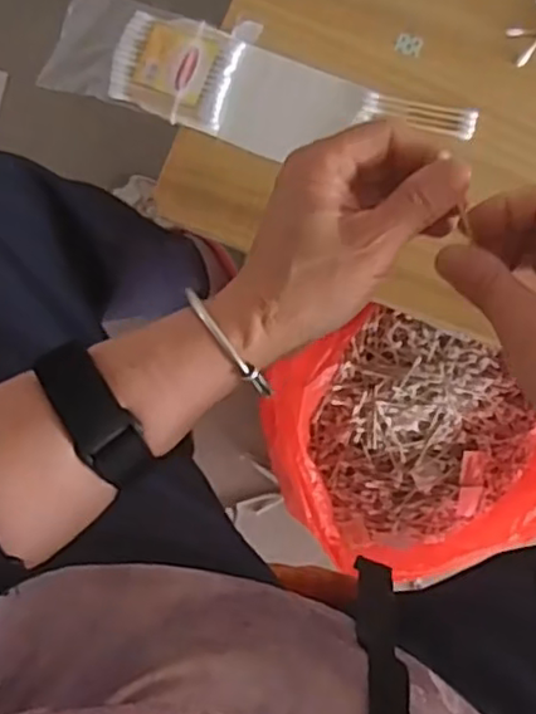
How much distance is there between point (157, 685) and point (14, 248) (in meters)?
0.328

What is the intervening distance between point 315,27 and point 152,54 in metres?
0.105

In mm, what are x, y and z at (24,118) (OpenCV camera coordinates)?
(-321, -315, 1021)

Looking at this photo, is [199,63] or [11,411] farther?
[199,63]

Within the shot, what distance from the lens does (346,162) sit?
1.096 feet

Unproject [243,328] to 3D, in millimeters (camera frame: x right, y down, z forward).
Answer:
(-10, -12, 328)

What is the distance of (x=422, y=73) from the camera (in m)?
0.484

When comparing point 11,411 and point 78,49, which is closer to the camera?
point 11,411

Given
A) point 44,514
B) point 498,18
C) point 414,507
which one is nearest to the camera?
point 44,514

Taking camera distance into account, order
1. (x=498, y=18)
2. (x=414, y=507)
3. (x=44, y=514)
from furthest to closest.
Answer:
1. (x=414, y=507)
2. (x=498, y=18)
3. (x=44, y=514)

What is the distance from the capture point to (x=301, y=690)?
34.8 centimetres

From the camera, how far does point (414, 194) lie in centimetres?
33.0

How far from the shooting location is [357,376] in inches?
33.59

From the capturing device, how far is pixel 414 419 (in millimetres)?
849

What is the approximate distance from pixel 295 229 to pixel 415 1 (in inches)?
9.77

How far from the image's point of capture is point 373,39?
0.487 m

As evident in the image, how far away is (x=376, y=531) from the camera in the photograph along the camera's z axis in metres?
0.854

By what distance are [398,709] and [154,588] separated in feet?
0.480

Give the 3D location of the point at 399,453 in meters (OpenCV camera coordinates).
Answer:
(0.147, 0.107, 0.853)

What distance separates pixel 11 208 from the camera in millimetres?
563

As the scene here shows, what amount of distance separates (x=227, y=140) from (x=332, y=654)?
309 mm

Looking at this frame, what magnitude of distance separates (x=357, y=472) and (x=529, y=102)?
0.491 metres

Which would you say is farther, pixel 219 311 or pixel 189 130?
pixel 189 130
